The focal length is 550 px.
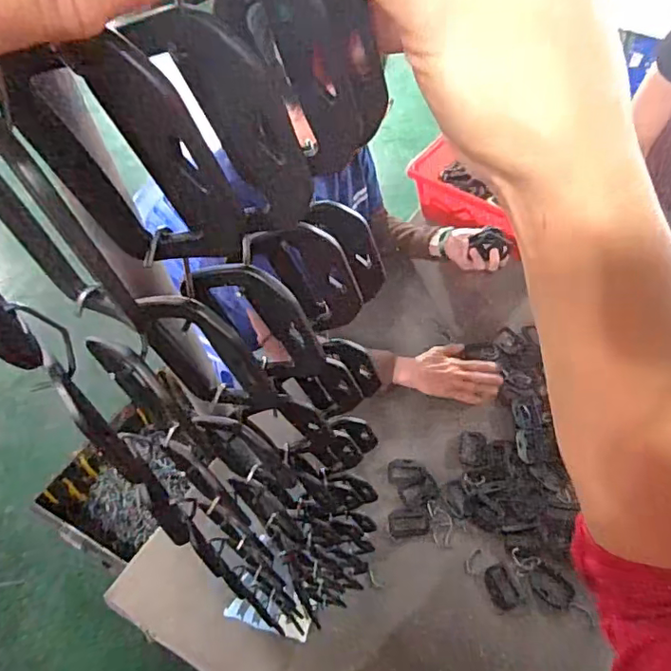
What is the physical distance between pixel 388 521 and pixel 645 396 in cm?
67.5

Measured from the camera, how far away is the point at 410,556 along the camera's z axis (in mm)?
755

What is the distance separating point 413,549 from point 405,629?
0.355 feet

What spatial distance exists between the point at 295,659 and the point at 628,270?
0.713 meters

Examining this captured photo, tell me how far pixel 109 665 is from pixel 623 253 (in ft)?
5.700

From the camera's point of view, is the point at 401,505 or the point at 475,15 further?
the point at 401,505

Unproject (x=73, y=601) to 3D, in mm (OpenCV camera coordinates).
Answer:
(-745, 770, 1589)

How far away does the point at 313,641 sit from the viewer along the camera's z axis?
704 mm

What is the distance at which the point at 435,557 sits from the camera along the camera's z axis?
0.750m

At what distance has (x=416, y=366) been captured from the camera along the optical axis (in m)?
0.917

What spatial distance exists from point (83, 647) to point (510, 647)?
52.53 inches

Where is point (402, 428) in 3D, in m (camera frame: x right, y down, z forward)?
(0.114, 0.155, 0.880)

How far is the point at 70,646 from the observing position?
4.944 ft

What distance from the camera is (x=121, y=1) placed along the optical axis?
104 mm

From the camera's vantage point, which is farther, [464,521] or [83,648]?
[83,648]

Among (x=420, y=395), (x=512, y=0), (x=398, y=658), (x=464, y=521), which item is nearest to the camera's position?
(x=512, y=0)

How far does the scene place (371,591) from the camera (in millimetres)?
726

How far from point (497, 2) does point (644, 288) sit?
9.0 cm

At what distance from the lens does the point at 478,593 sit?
0.716m

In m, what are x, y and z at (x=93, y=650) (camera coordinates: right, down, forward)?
(-0.663, 0.877, 1.513)

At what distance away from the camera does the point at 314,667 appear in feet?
2.255

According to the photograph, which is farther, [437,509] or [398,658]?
[437,509]

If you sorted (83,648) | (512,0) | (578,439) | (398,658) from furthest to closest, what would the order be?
(83,648) > (398,658) > (578,439) > (512,0)
